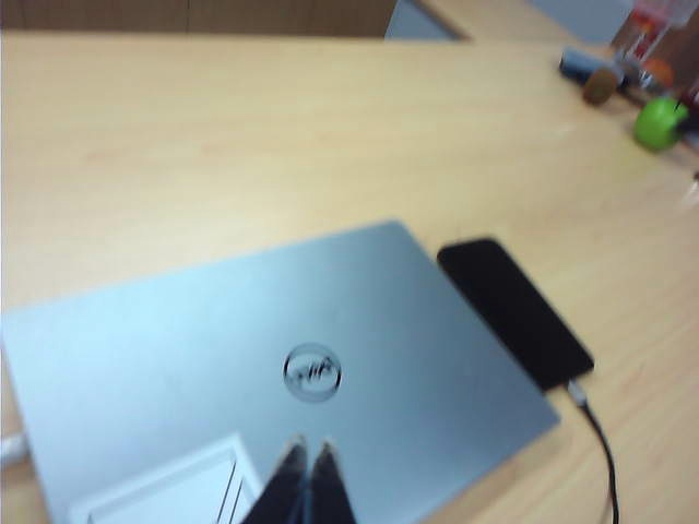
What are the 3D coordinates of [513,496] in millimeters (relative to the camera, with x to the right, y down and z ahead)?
(107, 161, 345)

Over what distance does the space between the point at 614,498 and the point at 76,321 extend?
15.46 inches

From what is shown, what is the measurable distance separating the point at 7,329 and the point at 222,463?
0.497 feet

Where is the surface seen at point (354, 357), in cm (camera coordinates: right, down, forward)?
(-0.3, 6.8, 35.7)

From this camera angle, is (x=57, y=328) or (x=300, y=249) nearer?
(x=57, y=328)

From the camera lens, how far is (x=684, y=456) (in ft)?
1.355

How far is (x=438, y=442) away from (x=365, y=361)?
73mm

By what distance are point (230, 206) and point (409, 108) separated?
12.96 inches

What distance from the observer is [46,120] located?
0.453 m

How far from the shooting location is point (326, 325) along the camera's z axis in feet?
1.202

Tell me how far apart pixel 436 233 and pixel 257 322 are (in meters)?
0.233

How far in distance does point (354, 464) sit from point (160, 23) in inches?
65.09

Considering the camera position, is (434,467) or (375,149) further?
(375,149)

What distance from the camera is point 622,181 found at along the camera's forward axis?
0.713 metres

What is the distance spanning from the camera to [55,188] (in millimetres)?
404

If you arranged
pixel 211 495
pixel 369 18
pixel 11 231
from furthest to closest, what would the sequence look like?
1. pixel 369 18
2. pixel 11 231
3. pixel 211 495

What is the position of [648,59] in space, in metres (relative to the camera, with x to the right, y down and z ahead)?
(0.610, -0.430, 1.049)

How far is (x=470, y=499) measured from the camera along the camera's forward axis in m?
0.334

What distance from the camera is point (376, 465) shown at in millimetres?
309

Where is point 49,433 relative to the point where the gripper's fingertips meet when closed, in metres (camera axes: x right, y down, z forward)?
(-0.156, 0.053, 0.171)

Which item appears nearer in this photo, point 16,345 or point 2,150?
point 16,345

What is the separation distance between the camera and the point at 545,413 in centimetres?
37.6

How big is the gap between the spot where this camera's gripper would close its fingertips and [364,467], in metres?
0.230

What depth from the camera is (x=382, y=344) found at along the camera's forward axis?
371mm

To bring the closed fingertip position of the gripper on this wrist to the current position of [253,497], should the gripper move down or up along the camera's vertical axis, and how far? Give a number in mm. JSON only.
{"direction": "down", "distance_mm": 92}

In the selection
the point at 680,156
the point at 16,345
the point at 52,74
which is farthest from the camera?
the point at 680,156

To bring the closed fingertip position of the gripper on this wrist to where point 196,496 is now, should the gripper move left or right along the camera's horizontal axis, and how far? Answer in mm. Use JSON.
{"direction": "left", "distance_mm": 78}
